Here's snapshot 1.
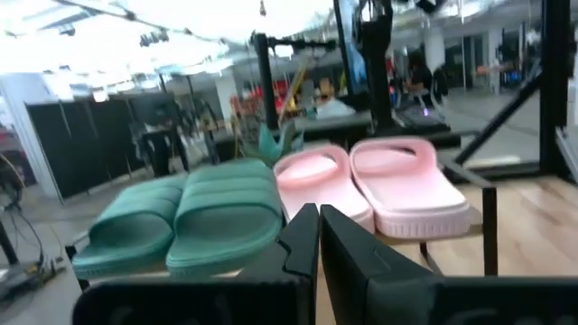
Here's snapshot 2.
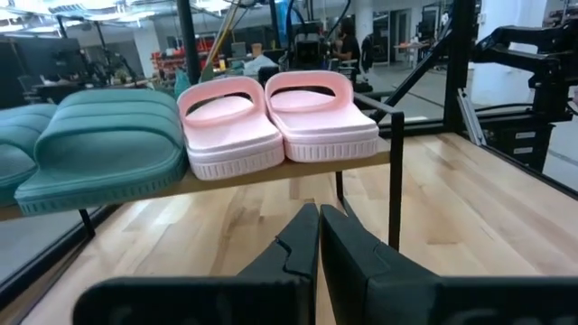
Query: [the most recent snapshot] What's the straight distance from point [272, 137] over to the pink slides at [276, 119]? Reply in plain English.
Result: Close to 5.0 cm.
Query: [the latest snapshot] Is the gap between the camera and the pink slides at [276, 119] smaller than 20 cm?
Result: no
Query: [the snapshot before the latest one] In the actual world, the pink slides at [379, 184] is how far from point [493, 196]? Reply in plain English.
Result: Close to 10.8 cm.
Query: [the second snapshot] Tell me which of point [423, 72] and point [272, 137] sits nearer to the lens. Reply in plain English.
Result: That would be point [272, 137].
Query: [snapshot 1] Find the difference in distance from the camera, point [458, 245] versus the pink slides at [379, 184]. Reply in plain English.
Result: Looks like 15.6 cm.
